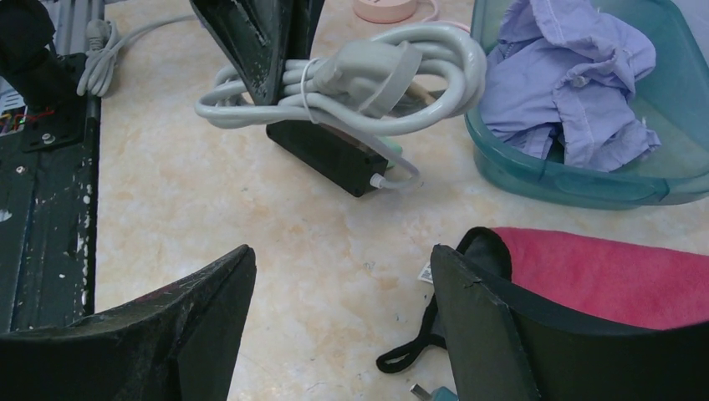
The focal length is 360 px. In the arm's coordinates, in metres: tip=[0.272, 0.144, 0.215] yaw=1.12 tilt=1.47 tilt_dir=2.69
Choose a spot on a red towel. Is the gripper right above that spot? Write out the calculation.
Red towel: pixel (634, 284)
Spot straight below the gripper: (348, 357)
Error right in the picture ≈ 0.262 m
Error up in the picture ≈ 0.055 m
Picture right, in the arm's axes = (cos(yaw), sin(yaw)) = (cos(1.12), sin(1.12)) = (0.436, 0.900)
Picture up, in the arm's axes = (-sin(yaw), cos(yaw)) = (-0.900, 0.436)
Move = error right * picture right + error up * picture up = 0.262 * (0.436, 0.900) + 0.055 * (-0.900, 0.436) = (0.065, 0.260) m
Target = tip + move = (0.272, 0.144) + (0.065, 0.260) = (0.337, 0.404) m
Length of the move = sqrt(0.065^2 + 0.260^2) = 0.268 m
Lined up (within 0.02 m)? 0.268 >= 0.02, so no
